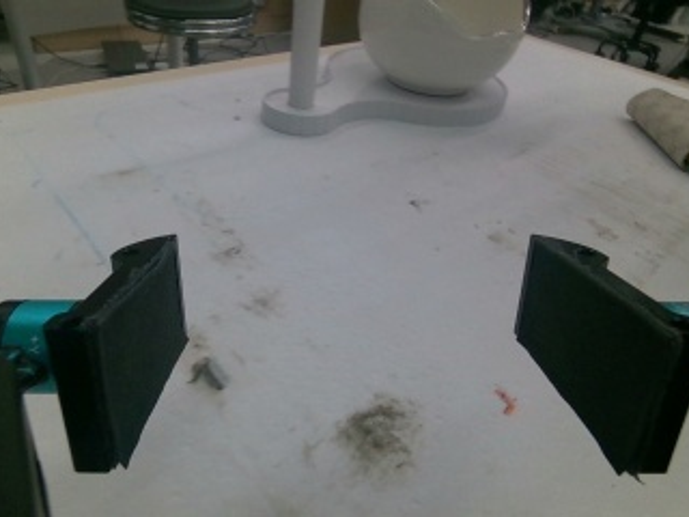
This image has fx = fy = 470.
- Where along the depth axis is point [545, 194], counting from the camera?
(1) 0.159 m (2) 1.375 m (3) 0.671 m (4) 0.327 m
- 4
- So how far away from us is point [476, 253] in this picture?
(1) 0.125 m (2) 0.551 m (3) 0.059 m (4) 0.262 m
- 4
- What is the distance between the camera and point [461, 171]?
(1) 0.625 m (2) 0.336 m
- 2
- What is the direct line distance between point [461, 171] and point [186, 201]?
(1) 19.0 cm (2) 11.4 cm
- 1
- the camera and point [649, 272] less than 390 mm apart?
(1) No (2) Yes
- 2
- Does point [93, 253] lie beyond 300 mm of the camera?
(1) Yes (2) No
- 2
